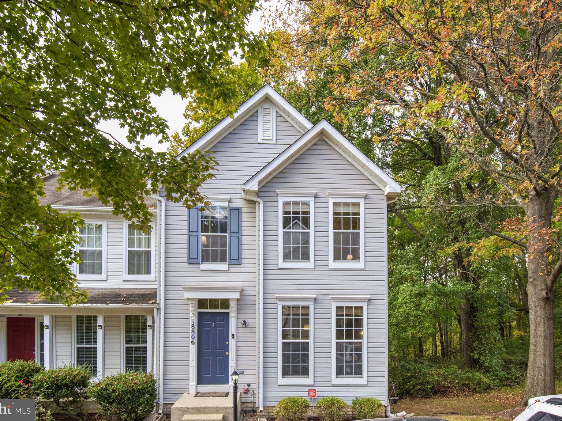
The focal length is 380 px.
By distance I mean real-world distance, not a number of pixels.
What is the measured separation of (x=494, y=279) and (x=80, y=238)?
46.9 ft

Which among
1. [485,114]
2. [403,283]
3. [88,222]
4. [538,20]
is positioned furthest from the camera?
[403,283]

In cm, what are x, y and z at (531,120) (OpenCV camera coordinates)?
(695, -249, 1044)

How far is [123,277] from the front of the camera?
41.1ft

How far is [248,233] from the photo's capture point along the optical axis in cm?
1155

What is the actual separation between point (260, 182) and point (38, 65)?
631 cm

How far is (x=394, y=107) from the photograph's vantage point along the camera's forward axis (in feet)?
44.4

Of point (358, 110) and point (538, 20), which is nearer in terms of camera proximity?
point (538, 20)

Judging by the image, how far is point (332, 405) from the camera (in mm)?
10017

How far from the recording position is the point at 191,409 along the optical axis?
936 cm

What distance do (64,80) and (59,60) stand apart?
0.89 feet

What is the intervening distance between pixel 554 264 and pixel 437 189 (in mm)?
6576

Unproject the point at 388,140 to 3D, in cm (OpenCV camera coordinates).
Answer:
(466, -303, 1632)

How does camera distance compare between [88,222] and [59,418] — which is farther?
[88,222]

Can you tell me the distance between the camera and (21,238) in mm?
6330

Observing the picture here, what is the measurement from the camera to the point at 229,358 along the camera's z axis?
10969 mm

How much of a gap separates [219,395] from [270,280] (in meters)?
3.45

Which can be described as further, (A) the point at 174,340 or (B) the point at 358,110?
(B) the point at 358,110

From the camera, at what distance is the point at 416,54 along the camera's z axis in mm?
8812

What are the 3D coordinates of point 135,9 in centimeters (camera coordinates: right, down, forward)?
(-206, -286, 540)

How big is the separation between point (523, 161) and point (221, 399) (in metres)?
9.74

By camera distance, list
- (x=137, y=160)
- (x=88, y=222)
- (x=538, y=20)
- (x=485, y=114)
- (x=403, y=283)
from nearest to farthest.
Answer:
(x=137, y=160) → (x=538, y=20) → (x=485, y=114) → (x=88, y=222) → (x=403, y=283)

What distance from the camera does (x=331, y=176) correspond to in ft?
37.4
